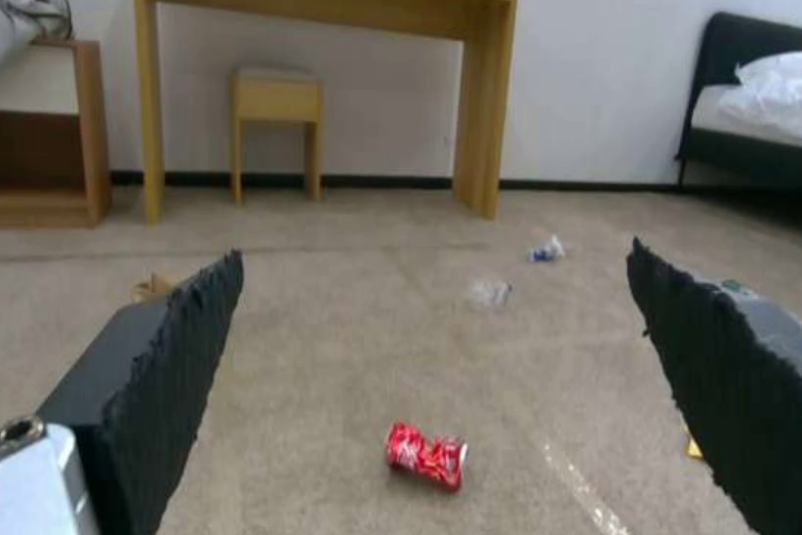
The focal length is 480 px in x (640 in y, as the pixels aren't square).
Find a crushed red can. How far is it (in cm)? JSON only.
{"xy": [424, 454], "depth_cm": 74.8}
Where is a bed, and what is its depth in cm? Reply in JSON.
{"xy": [780, 124], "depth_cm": 251.3}
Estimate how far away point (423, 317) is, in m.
1.24
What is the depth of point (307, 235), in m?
1.68
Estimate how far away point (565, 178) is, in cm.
273.3
